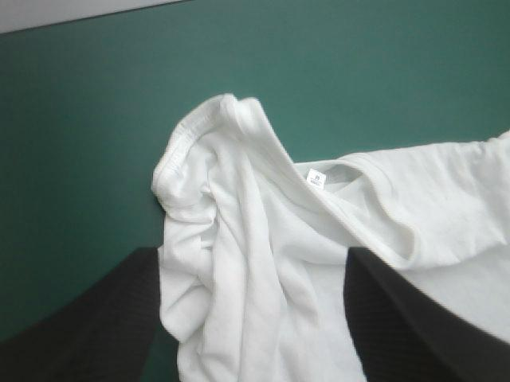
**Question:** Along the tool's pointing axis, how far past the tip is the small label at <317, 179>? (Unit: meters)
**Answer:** About 0.200 meters along the axis.

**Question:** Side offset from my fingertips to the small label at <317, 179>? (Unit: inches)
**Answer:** It's 2.1 inches right.

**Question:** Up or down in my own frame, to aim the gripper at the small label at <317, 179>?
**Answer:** Move the gripper down.

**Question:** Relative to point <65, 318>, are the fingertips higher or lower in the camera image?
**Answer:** The fingertips are higher in the camera image.

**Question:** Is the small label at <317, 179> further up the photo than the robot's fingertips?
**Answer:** Yes.

